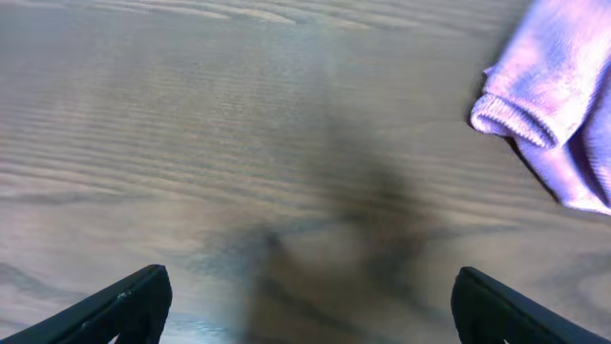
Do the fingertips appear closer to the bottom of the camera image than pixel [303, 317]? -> no
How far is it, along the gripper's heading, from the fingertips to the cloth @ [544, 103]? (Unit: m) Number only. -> 0.134
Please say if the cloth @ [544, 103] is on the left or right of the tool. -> right
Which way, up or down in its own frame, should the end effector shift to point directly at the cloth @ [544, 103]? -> up
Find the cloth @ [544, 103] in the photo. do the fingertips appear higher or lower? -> lower
